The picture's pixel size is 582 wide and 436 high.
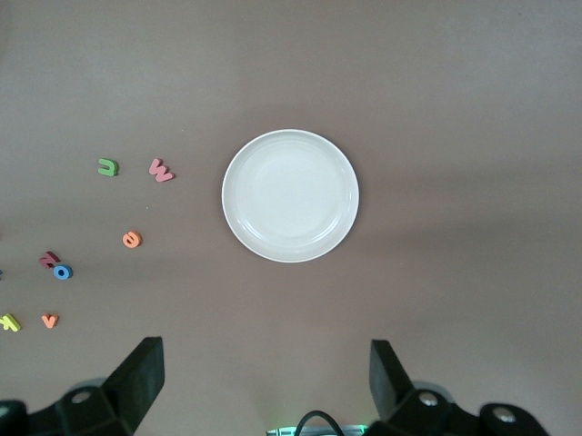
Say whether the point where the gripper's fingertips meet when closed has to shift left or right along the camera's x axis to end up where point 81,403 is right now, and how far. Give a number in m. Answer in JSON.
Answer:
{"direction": "left", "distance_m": 0.051}

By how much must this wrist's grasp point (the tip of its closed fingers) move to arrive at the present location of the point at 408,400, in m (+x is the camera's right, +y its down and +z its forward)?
(0.046, -0.005, -0.058)

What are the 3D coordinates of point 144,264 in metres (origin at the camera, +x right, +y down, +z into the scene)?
(-0.245, 0.075, 0.576)

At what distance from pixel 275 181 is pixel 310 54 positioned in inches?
7.16

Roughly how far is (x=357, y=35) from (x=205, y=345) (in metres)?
0.549

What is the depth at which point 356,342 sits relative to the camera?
0.609 m

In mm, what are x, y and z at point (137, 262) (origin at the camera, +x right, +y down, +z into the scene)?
(-255, 72, 575)

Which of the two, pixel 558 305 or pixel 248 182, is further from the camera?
pixel 558 305

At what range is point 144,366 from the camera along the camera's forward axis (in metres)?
0.129

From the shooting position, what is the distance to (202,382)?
2.110 ft

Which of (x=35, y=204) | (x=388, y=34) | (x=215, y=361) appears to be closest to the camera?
(x=388, y=34)

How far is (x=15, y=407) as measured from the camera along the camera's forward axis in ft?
0.395

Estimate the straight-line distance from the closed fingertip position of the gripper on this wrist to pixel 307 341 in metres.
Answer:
0.473

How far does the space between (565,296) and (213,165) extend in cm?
60.3

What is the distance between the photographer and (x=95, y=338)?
62.1 centimetres

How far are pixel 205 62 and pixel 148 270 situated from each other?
0.337m

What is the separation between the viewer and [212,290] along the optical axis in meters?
0.587

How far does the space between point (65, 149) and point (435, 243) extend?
22.92 inches

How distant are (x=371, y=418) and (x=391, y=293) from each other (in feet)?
0.868

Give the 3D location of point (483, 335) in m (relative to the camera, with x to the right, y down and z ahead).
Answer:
(0.325, 0.199, 0.598)

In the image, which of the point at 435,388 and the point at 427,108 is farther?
the point at 435,388

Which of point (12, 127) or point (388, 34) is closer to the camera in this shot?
point (388, 34)

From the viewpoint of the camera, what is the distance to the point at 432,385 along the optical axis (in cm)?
63.1

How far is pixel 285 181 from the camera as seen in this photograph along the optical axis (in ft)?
1.716

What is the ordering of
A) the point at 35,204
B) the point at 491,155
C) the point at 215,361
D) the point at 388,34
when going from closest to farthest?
the point at 388,34
the point at 491,155
the point at 35,204
the point at 215,361

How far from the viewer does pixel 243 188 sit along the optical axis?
52.4cm

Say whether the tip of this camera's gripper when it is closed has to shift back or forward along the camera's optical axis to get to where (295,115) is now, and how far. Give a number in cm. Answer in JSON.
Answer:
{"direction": "forward", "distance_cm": 33.7}
